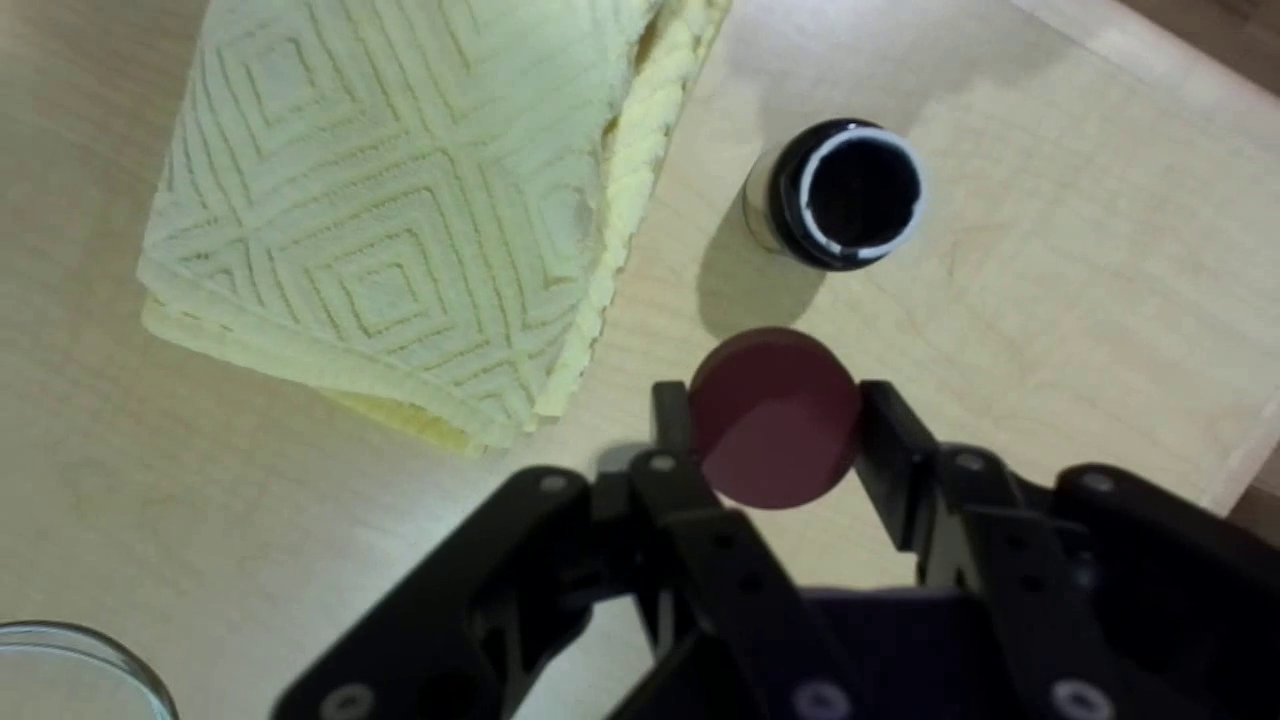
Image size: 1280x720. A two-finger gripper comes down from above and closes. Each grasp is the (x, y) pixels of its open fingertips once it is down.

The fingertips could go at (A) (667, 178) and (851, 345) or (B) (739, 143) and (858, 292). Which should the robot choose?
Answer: B

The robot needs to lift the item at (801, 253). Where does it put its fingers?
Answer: [[822, 91], [826, 299]]

